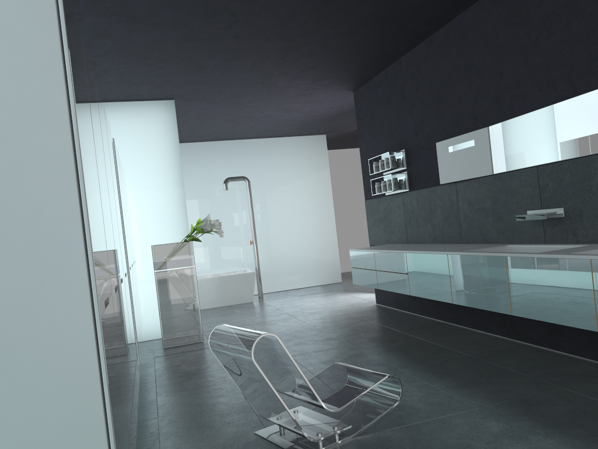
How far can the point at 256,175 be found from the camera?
12.6 metres

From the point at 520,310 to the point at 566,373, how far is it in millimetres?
672

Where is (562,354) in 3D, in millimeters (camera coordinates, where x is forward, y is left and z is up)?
(5061, -2577, -1160)

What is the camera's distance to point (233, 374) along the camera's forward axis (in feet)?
12.2

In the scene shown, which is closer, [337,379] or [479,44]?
[337,379]

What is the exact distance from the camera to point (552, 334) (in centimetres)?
521

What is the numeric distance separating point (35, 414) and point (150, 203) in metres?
6.61

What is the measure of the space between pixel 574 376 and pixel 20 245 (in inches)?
172

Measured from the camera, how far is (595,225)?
4.54 meters

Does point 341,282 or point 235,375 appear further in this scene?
point 341,282

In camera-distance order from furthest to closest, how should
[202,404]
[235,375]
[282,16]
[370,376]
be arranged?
1. [282,16]
2. [202,404]
3. [370,376]
4. [235,375]

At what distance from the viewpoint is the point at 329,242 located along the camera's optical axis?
13.1 m

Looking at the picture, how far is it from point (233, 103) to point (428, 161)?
373 centimetres

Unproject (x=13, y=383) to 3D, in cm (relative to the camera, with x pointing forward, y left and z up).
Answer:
(182, 100, -52)

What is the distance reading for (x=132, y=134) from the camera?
26.7 feet

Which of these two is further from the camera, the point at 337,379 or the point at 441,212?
the point at 441,212

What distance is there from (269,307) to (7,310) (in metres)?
8.60

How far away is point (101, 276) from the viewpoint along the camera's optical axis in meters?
2.14

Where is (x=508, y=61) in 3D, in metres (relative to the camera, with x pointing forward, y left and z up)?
(5.37, -2.18, 1.81)

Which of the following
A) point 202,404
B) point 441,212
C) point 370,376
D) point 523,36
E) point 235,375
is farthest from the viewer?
point 441,212

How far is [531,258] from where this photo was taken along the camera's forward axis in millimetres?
4327

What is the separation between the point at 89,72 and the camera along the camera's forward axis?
2743 millimetres

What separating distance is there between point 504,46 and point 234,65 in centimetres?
344
